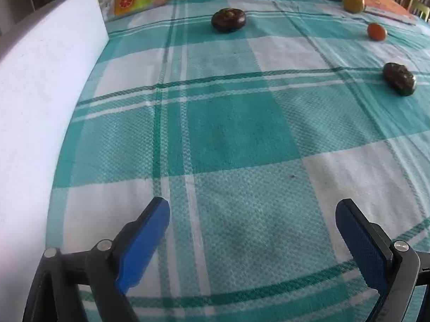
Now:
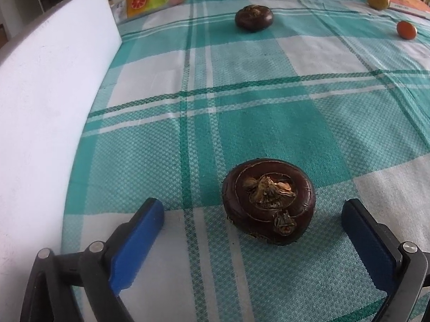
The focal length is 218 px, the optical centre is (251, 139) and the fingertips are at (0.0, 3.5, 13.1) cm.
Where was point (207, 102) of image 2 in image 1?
[179, 93]
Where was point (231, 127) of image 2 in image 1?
[198, 113]
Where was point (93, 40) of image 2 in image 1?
[84, 37]
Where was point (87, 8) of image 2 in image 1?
[79, 8]
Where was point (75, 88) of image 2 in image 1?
[67, 79]
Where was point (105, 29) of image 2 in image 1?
[94, 27]
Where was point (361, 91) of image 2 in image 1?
[319, 85]
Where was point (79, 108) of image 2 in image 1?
[69, 96]
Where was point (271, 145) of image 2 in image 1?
[230, 128]
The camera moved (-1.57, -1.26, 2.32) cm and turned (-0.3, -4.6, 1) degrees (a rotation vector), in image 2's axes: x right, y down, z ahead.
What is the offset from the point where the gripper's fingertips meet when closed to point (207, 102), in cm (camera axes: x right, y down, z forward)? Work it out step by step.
Match in image 1: (179, 93)
Lens distortion: too large to triangulate
Depth ≈ 16.4 cm
Right of the camera = (x - centre x) * depth / focal length = (207 - 251) * 16.4 / 218 = -3.3 cm
Down from the camera = (y - centre y) * depth / focal length = (102 - 139) * 16.4 / 218 = -2.8 cm
Offset = (right, down, depth) - fingertips = (-3.3, -2.8, 16.4) - (0.0, 3.5, 13.1) = (-3.3, -6.3, 3.3) cm
Is that point where the fingertips would close? no
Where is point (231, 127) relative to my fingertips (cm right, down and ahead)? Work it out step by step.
Match in image 1: (198, 113)
Lens distortion: too large to triangulate
Depth ≈ 14.8 cm
Right of the camera = (x - centre x) * depth / focal length = (231 - 251) * 14.8 / 218 = -1.4 cm
Down from the camera = (y - centre y) * depth / focal length = (127 - 139) * 14.8 / 218 = -0.8 cm
Offset = (right, down, depth) - fingertips = (-1.4, -0.8, 14.8) - (0.0, 3.5, 13.1) = (-1.4, -4.3, 1.7) cm
Is that point where the fingertips would close? no
